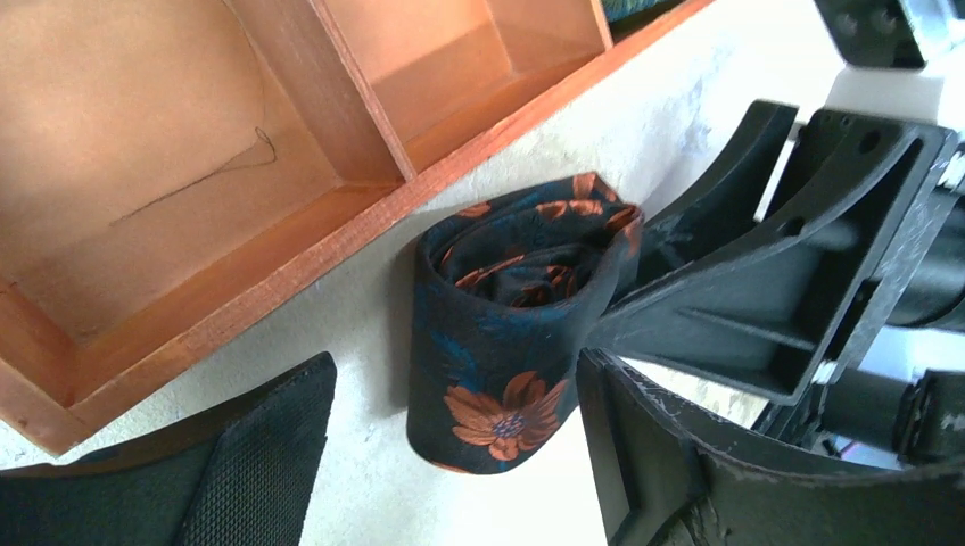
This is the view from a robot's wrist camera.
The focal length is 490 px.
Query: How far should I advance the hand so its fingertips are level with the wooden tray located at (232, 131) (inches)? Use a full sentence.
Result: Counting only the direction the gripper points, the wooden tray located at (232, 131) is ahead of the jaw tips by 1.6in.
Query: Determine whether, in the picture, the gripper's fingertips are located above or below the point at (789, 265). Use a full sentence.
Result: The gripper's fingertips appear below the point at (789, 265) in the picture.
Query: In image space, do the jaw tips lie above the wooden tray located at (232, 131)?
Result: No.
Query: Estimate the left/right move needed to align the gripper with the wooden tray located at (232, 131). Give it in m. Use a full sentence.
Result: For the fingers to line up with the wooden tray located at (232, 131), the hand should shift 0.064m left.
